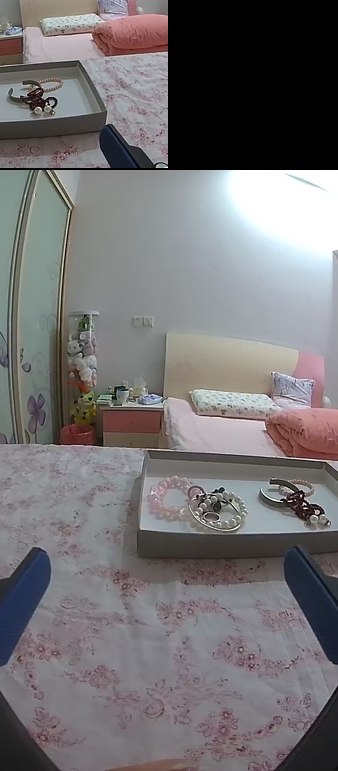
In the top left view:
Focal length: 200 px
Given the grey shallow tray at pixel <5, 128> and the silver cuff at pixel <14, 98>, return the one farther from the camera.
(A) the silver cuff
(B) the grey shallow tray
(A)
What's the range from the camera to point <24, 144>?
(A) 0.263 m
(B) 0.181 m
(A)
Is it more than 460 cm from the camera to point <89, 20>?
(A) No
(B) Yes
(A)
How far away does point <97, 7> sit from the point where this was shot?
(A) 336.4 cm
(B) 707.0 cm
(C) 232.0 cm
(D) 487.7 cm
(C)
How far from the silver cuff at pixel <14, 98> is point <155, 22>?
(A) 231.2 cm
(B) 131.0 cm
(B)
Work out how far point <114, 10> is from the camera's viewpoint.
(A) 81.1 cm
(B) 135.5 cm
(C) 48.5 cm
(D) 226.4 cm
(D)
